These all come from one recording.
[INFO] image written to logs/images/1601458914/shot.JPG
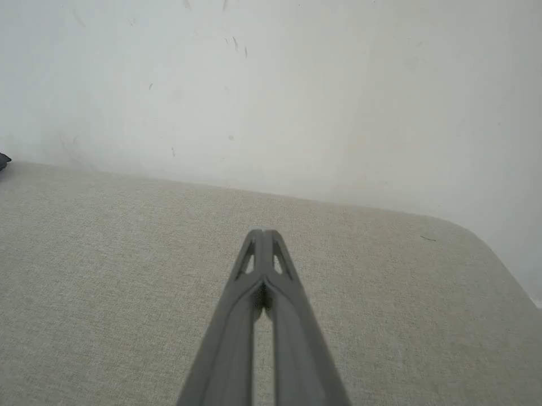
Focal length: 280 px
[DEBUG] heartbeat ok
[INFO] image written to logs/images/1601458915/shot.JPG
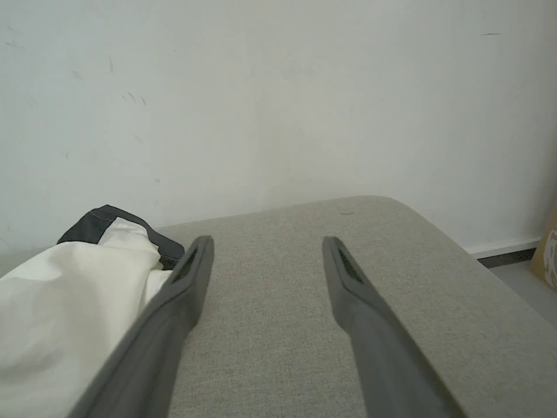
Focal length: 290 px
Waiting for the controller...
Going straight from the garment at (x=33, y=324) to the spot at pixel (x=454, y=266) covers 16 in.
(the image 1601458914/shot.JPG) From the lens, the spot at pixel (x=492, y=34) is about 15 in away.
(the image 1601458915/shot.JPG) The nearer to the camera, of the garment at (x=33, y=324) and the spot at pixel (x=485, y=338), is the garment at (x=33, y=324).
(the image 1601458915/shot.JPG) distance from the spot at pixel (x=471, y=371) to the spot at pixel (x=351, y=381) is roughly 4 in
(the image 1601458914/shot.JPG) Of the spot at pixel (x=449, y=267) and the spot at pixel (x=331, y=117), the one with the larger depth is the spot at pixel (x=331, y=117).
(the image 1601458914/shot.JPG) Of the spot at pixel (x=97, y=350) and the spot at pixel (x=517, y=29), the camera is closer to the spot at pixel (x=97, y=350).
